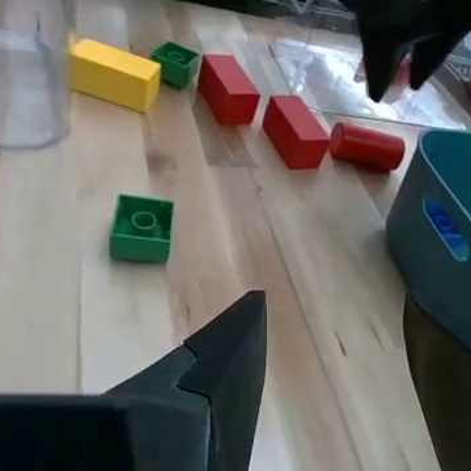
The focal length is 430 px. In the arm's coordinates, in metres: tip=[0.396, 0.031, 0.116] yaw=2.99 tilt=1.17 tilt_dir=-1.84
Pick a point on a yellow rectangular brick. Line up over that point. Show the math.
Yellow rectangular brick: at (113, 69)
Spot straight below the gripper: (240, 465)
Offset right in the picture ~ -0.126 m
Offset up in the picture ~ 0.247 m
Picture right, in the arm's axes = (cos(yaw), sin(yaw)) = (cos(2.99), sin(2.99)) = (-0.989, 0.151)
Picture up, in the arm's axes = (-sin(yaw), cos(yaw)) = (-0.151, -0.989)
Move = offset right * picture right + offset up * picture up = -0.126 * (-0.989, 0.151) + 0.247 * (-0.151, -0.989) = (0.087, -0.263) m
Goal = tip + move = (0.396, 0.031) + (0.087, -0.263) = (0.483, -0.232) m
Length of the move = sqrt(0.087**2 + (-0.263)**2) = 0.277 m
Lined up before the move (within 0.02 m)? 0.277 >= 0.02, so no
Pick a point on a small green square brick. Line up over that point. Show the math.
Small green square brick: at (140, 225)
Spot straight below the gripper: (240, 465)
Offset right in the picture ~ -0.073 m
Offset up in the picture ~ 0.117 m
Picture right, in the arm's axes = (cos(yaw), sin(yaw)) = (cos(2.99), sin(2.99)) = (-0.989, 0.151)
Picture up, in the arm's axes = (-sin(yaw), cos(yaw)) = (-0.151, -0.989)
Move = offset right * picture right + offset up * picture up = -0.073 * (-0.989, 0.151) + 0.117 * (-0.151, -0.989) = (0.055, -0.127) m
Goal = tip + move = (0.396, 0.031) + (0.055, -0.127) = (0.451, -0.096) m
Length of the move = sqrt(0.055**2 + (-0.127)**2) = 0.138 m
Lined up before the move (within 0.02 m)? 0.138 >= 0.02, so no
